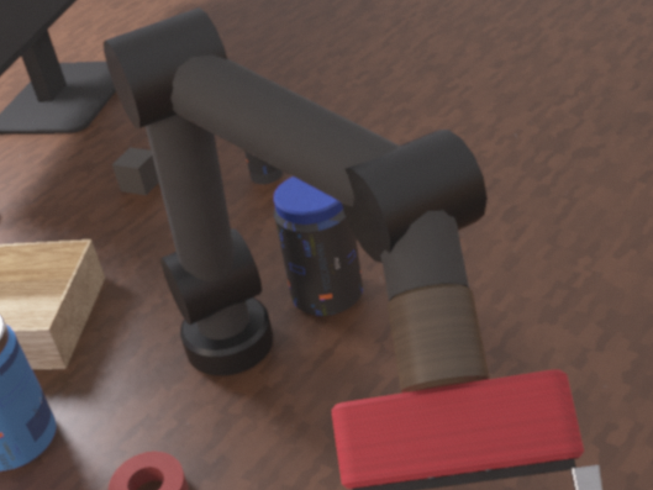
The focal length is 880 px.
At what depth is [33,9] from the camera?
1.288 metres

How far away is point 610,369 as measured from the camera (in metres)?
0.794

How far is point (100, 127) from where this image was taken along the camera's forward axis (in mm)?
1290

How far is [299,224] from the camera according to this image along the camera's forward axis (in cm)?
82.7

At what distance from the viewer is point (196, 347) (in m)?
0.834

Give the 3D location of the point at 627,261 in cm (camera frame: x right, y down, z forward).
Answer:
(30.2, 1.6, 90.5)

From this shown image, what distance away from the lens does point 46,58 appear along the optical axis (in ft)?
4.398

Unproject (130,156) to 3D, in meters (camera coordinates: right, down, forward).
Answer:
(-0.254, -0.115, 1.127)

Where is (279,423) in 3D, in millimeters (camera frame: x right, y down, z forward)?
(-42, 162, 791)

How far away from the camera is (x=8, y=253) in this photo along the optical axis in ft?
3.234

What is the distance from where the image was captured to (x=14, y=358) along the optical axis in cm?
74.1

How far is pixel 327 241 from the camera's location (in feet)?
2.739
